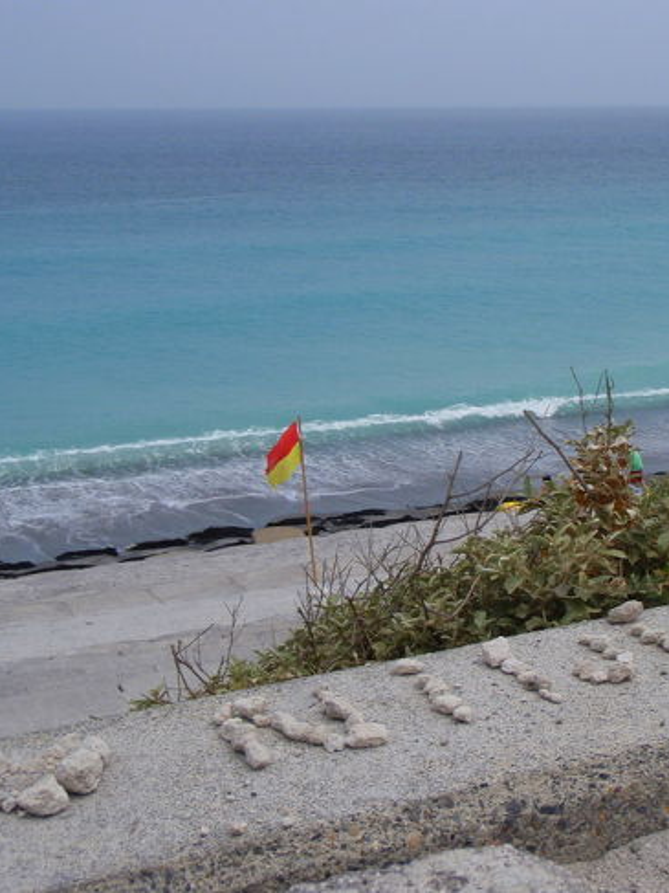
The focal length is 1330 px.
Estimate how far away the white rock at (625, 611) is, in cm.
448.4
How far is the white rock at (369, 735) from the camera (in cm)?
364.3
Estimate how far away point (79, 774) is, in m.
3.40
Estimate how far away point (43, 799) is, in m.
3.30
